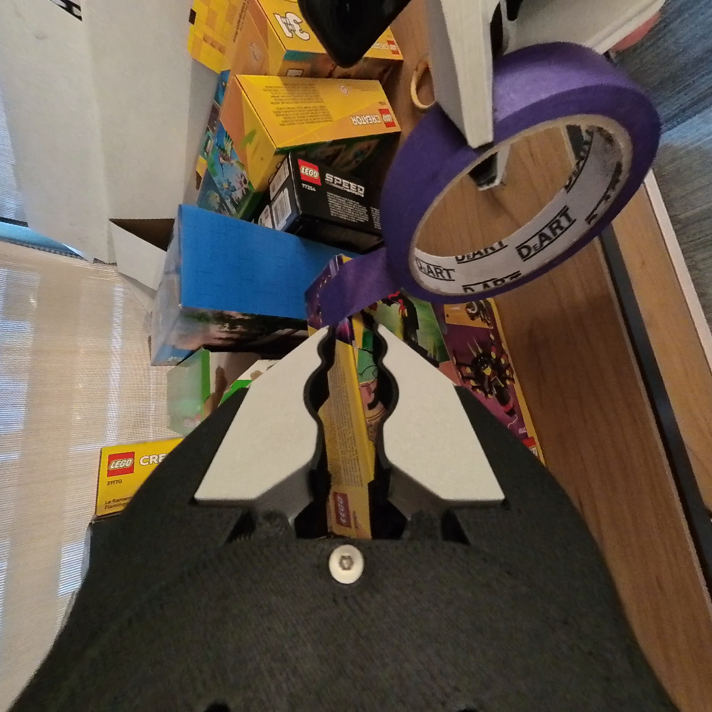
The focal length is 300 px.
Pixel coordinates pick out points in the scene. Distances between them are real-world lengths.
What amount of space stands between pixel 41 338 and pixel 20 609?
1.266 ft

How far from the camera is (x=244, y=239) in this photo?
0.748 ft

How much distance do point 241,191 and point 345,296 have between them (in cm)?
21.9

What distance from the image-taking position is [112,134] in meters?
0.365

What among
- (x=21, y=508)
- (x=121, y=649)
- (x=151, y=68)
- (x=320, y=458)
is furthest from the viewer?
(x=21, y=508)

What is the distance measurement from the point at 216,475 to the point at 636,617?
0.844 ft

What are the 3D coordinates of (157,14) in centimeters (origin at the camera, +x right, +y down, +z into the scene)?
(-20.2, -34.8, 30.4)

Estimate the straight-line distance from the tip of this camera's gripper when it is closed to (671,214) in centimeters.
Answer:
142.4

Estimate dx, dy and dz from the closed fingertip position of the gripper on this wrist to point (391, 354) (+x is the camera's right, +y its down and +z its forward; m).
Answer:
(0.014, 0.014, -0.042)

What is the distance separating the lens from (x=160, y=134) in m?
0.395

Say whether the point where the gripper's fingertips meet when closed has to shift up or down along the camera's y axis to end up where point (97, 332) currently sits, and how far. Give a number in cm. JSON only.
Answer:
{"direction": "up", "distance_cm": 2.9}

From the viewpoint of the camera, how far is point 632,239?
57.5 cm

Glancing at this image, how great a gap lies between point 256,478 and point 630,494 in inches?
8.89

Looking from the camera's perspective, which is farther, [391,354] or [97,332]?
[97,332]

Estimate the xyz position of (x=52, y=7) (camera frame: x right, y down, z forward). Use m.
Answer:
(-0.294, -0.338, 0.289)

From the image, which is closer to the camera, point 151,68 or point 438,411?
point 438,411

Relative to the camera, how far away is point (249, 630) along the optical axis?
0.043 metres

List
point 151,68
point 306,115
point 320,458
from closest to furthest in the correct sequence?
point 320,458 → point 306,115 → point 151,68

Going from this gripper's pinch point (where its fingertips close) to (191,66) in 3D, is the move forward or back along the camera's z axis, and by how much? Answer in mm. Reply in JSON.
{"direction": "forward", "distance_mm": 202}

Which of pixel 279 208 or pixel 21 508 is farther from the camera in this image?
pixel 21 508

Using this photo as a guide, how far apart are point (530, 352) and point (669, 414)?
0.087 meters

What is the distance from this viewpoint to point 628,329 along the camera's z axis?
190 mm

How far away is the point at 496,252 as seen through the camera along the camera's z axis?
0.160m

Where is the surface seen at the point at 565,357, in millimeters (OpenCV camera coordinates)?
(147, 1, 210)

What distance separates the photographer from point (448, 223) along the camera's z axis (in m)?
0.294

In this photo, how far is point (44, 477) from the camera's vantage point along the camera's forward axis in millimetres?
451

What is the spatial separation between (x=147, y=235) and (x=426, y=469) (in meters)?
0.601
